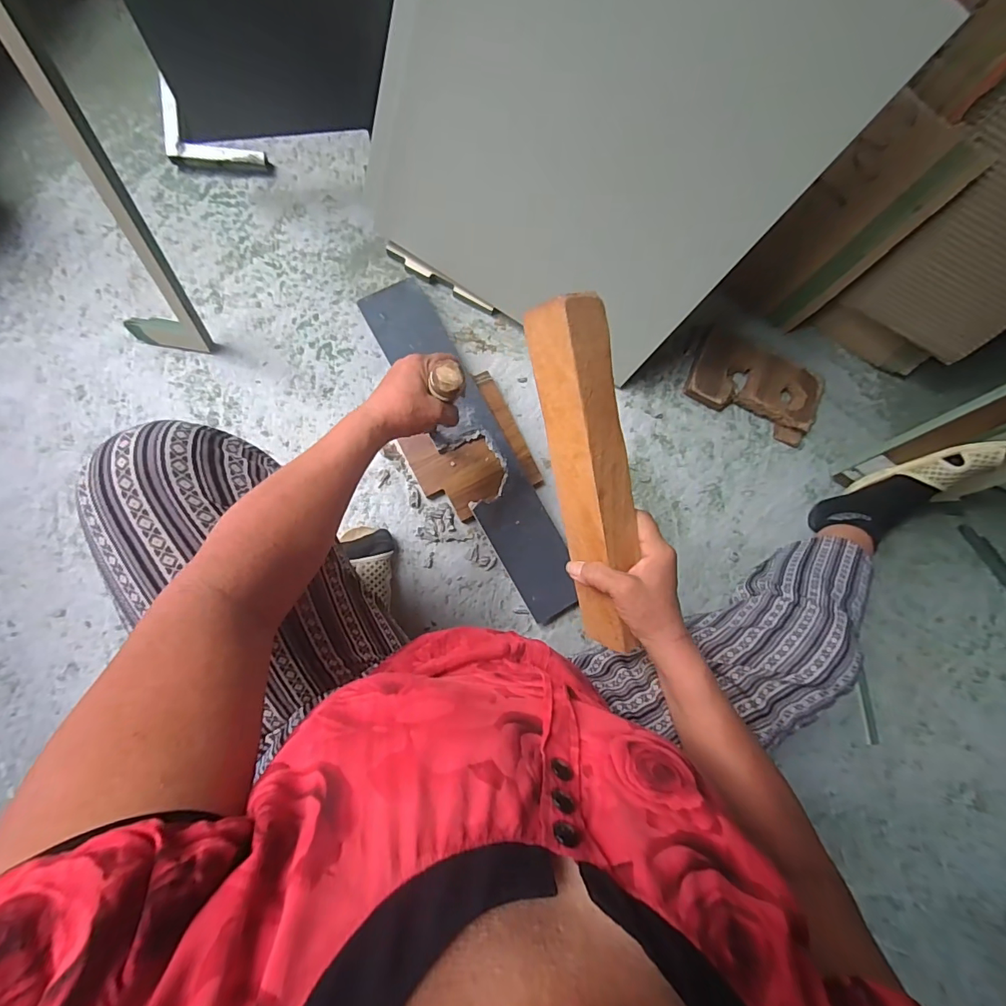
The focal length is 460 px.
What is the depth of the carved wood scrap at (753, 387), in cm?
76.8
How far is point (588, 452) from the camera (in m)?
0.385
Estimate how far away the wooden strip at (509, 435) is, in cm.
70.0
